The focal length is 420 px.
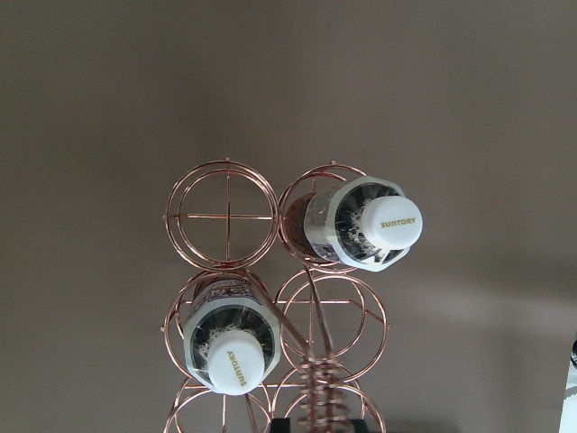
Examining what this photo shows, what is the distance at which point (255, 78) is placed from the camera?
502mm

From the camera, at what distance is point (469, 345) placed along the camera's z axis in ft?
1.802

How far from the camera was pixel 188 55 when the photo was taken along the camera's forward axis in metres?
0.489

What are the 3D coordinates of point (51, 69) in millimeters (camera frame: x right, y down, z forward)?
(-264, -167, 465)

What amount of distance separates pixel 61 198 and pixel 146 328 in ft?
0.577

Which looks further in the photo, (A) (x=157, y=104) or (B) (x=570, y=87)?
(B) (x=570, y=87)

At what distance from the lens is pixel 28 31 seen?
0.461 metres

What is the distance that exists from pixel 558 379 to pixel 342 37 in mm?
540

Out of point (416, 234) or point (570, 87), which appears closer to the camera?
point (416, 234)

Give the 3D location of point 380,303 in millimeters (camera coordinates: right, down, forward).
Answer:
(114, 106, 526)

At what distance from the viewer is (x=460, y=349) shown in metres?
0.547

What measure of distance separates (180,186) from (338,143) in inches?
7.78

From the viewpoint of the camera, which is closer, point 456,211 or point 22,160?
point 22,160

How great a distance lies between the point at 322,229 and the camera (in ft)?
1.005

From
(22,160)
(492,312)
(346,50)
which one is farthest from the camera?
(492,312)

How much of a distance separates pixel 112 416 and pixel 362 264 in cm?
37.1

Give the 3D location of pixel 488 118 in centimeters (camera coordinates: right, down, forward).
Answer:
(26.2, -13.2, 55.1)

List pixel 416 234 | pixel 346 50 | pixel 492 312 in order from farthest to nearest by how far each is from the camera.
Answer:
pixel 492 312
pixel 346 50
pixel 416 234

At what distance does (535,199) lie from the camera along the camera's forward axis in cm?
56.3

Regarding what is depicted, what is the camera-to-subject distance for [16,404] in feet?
1.516

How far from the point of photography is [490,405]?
0.554 metres

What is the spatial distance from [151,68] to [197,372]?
35.6cm

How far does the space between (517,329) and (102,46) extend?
627 millimetres
